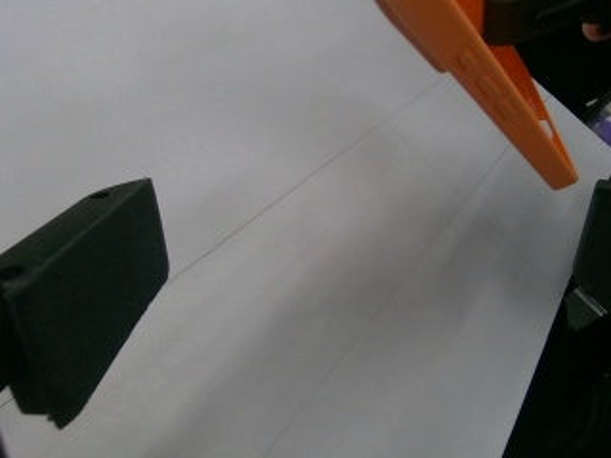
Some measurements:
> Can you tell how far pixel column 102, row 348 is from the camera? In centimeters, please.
Around 7.4 cm
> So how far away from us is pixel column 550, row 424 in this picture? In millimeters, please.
Around 256 mm
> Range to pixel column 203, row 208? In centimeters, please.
Around 24.2 cm
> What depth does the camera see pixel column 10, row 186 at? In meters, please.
Around 0.212 m
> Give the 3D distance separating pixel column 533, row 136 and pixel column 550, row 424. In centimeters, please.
Around 21.6 cm
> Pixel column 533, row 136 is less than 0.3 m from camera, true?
Yes
